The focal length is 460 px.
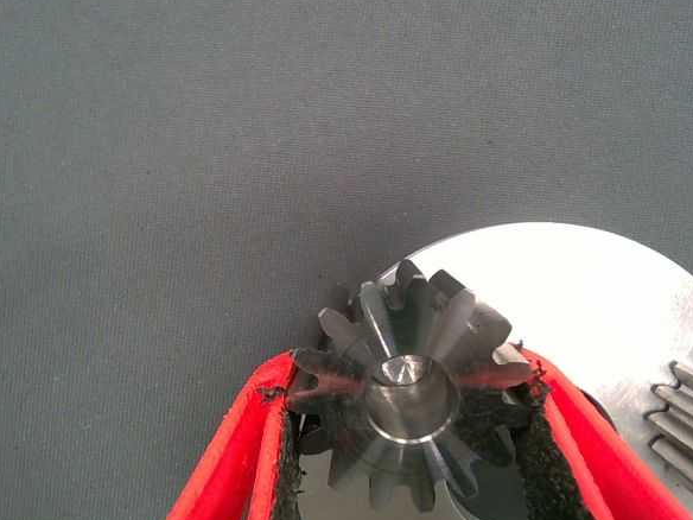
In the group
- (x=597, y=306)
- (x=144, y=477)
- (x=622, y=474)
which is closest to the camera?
(x=622, y=474)

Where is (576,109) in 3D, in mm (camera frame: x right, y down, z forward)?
(67, -44, 127)

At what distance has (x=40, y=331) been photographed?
0.473 ft

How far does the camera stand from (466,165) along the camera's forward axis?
0.131m

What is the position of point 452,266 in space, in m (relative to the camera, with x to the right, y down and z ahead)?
(0.029, 0.002, 0.125)

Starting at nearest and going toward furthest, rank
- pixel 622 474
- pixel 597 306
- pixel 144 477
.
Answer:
pixel 622 474
pixel 597 306
pixel 144 477

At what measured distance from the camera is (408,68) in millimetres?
129

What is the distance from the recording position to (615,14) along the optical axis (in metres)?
0.125

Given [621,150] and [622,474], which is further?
[621,150]

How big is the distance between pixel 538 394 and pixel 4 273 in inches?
6.05

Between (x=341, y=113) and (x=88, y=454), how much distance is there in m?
0.132

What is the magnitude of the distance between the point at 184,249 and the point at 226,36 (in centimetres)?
6.4

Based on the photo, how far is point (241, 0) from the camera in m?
0.130

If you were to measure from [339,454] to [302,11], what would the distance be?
0.386 feet

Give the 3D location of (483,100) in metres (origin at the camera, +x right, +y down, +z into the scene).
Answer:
(0.040, -0.046, 0.129)

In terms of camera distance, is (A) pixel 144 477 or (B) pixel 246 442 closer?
(B) pixel 246 442

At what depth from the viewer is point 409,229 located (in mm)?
133

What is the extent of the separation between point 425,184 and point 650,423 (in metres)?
0.092

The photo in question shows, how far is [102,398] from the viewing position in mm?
145

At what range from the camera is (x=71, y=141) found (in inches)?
5.40

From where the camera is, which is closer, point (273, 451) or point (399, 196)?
point (273, 451)

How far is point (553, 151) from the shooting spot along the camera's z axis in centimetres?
12.9

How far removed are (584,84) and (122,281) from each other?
5.86 inches
